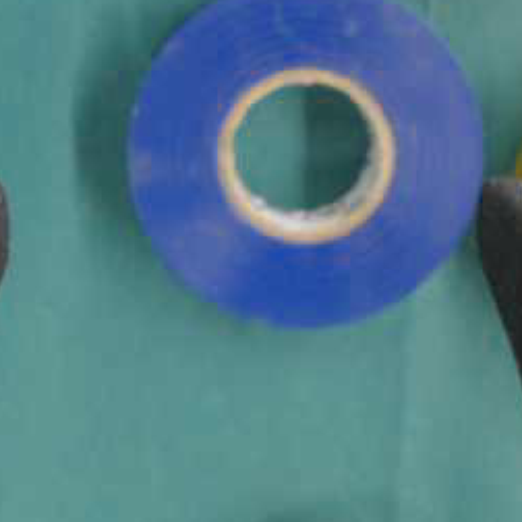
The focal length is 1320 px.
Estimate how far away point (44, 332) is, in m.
0.298
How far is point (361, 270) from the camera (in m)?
0.279
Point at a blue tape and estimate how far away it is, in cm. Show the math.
Location: (266, 30)
Opposite edges: (181, 275), (428, 28)
Size in pixels = √((428 - 181)² + (275 - 28)²) = 349 px
Physical size ≈ 7.3 cm
Distance from the camera = focal length · physical size / size in pixels = 1320 · 7.3 / 349 = 27.6 cm
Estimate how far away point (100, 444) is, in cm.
30.3
